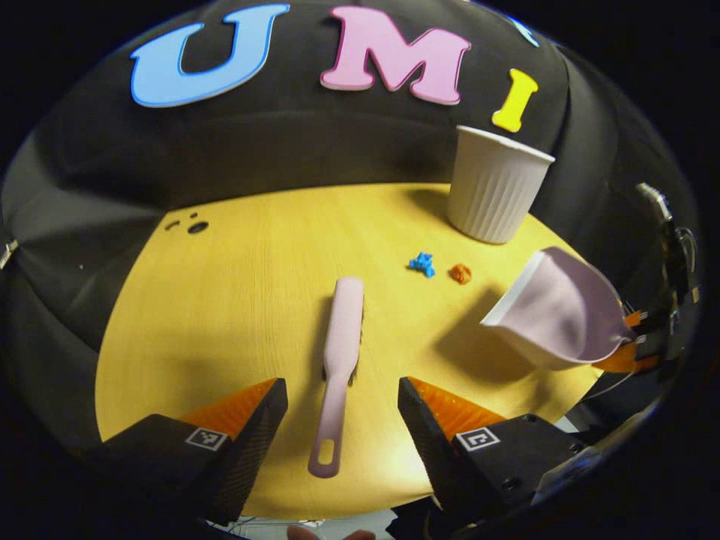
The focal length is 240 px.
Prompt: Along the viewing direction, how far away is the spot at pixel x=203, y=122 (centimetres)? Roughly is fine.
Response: 31 cm

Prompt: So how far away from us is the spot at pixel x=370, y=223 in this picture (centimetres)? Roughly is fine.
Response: 48 cm

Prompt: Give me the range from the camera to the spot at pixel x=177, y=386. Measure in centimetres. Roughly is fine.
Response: 20 cm

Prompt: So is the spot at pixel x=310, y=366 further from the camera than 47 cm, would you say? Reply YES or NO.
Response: NO

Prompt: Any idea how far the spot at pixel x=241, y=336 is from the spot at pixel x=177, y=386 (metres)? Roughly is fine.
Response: 0.12 m

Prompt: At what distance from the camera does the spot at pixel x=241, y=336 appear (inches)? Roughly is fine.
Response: 11 in

